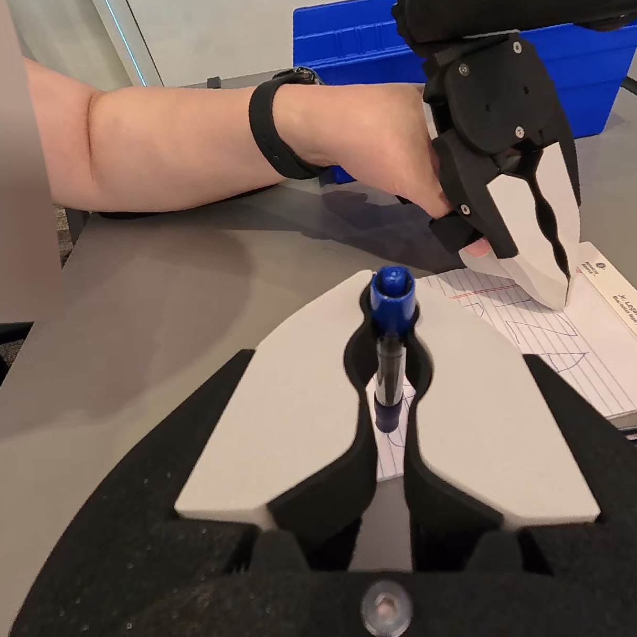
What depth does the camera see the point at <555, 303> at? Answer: about 228 mm
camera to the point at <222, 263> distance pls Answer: about 341 mm
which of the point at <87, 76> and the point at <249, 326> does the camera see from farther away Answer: the point at <87, 76>
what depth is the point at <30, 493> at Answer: about 238 mm
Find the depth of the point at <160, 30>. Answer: about 2473 mm
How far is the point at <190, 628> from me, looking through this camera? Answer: about 50 mm
